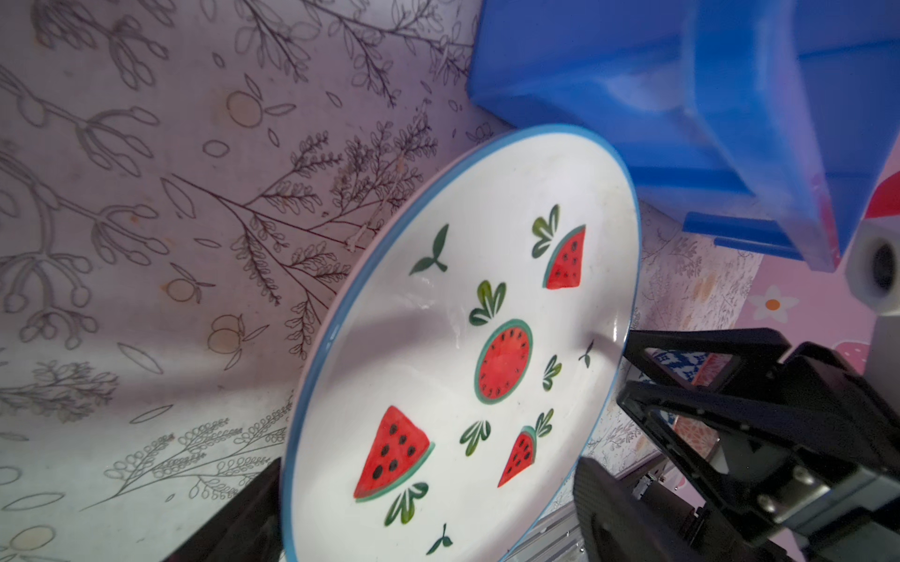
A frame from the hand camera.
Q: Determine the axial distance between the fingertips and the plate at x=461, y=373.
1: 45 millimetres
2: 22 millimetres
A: 1
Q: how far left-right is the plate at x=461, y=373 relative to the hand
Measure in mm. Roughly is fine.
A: right 11 millimetres
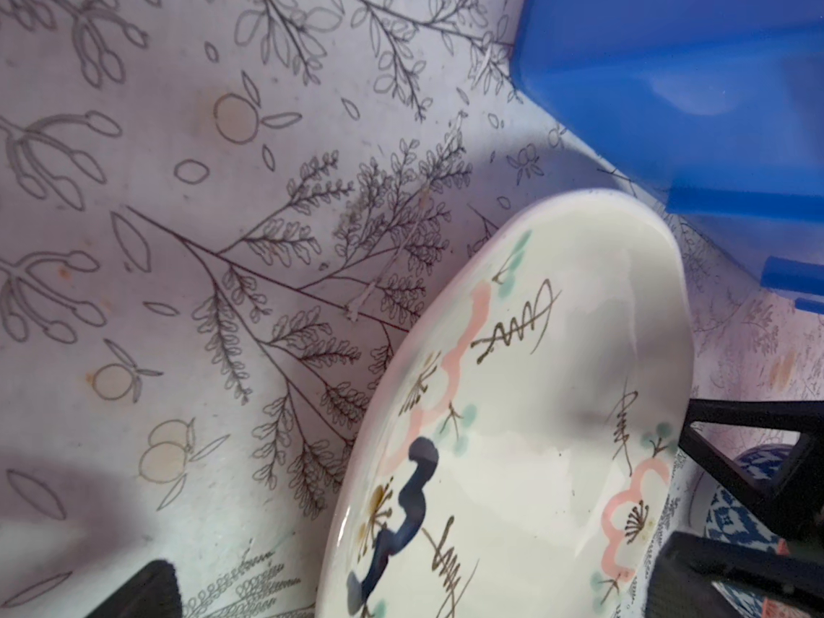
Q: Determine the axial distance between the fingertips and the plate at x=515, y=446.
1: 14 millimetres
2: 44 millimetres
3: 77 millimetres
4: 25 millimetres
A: 3
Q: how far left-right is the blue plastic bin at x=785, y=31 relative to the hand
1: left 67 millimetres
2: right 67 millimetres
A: 2
